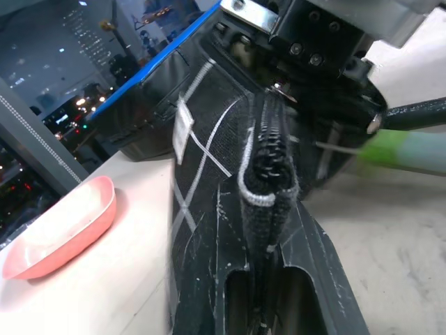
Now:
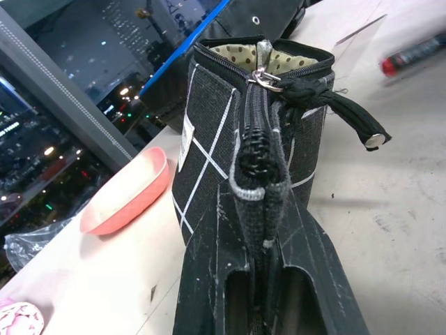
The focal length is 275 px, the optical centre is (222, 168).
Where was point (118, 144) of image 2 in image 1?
[65, 165]
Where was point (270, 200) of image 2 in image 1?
on the gripper
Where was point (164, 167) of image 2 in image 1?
[112, 200]
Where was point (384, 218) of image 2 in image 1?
hidden
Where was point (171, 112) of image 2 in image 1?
[124, 139]
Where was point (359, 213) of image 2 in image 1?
hidden
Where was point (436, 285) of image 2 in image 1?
out of view
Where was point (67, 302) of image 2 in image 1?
out of view
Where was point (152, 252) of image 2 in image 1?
[86, 307]
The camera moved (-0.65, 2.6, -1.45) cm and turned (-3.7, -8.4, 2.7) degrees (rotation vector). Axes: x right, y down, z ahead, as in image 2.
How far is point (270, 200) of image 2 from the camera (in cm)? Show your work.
Match in image 1: it moves with the camera, so can't triangulate
Depth by eye ≈ 6.0 cm
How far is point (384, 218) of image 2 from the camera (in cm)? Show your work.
Match in image 1: hidden, so can't triangulate
Depth by eye ≈ 15.1 cm
